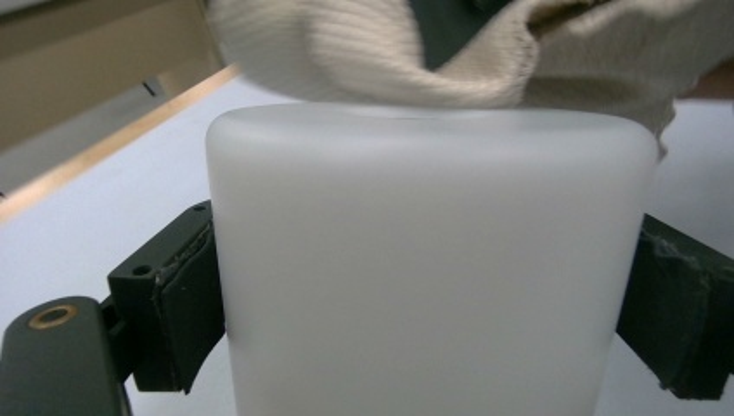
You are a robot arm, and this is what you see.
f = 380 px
1. What's the depth of the spot at column 132, row 28 in this frame, in centimetres?
141.7 cm
2. What's the depth of the spot at column 662, row 326 in this frame, in centimetres?
7.3 cm
3. What's the depth of the spot at column 71, row 345 in this frame, in centimetres?
5.5 cm
4. What's the depth of the spot at column 471, row 94 in this frame, in centimetres?
7.7 cm
5. What's the depth of the spot at column 71, row 167 in this frame, in centimetres?
37.8 cm
6. What's the depth of the spot at column 54, row 149 in this frame, in centimetres?
174.7 cm
7. distance the spot at column 71, row 167 and the spot at column 54, row 149
Answer in centimetres.
181.1 cm
8. What's the depth to the spot at column 182, row 356, in centimetres?
7.2 cm
